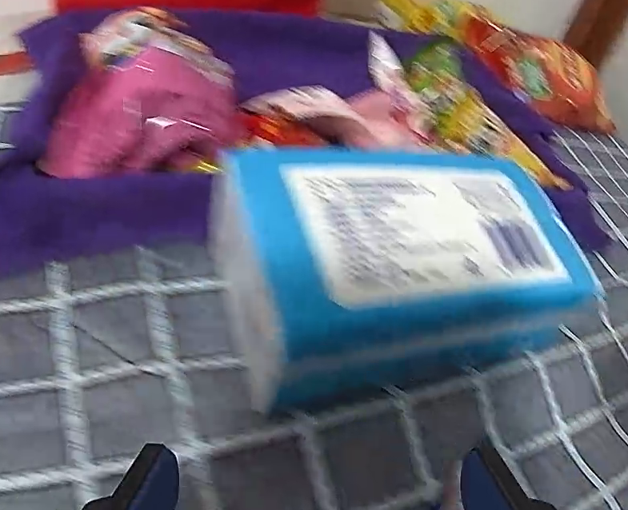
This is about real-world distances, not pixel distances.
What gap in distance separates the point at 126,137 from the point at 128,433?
127 millimetres

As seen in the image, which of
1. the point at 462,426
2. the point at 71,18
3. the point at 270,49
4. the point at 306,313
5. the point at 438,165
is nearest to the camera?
the point at 306,313

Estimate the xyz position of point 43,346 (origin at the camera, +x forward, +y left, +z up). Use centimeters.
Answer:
(17.3, 10.8, -3.3)

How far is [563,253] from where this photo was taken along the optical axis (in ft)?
0.672

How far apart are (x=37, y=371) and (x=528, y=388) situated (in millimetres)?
220

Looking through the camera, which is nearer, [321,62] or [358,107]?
[358,107]

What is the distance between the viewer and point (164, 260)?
0.216 metres

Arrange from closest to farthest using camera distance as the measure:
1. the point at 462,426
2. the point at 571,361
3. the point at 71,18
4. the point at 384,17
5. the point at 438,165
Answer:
the point at 462,426 < the point at 438,165 < the point at 571,361 < the point at 71,18 < the point at 384,17

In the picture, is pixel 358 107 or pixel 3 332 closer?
pixel 3 332

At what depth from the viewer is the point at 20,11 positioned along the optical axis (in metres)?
0.374

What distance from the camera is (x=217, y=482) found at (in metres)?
0.156

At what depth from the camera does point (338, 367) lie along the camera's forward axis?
0.543ft

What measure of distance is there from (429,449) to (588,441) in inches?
3.73

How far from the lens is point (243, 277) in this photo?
0.581 ft

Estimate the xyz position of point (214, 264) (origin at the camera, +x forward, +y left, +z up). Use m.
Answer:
(0.222, 0.045, -0.004)

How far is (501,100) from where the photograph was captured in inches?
14.28

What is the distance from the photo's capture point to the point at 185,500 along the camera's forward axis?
14.8 centimetres

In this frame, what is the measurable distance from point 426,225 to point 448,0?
1.297 ft

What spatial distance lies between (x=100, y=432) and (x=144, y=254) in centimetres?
8.7

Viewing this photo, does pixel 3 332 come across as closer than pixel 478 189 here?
Yes

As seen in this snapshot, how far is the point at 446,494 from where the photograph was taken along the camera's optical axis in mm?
174

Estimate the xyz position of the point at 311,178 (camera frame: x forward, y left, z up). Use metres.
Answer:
(0.186, 0.001, 0.029)

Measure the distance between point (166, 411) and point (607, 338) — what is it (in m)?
0.252
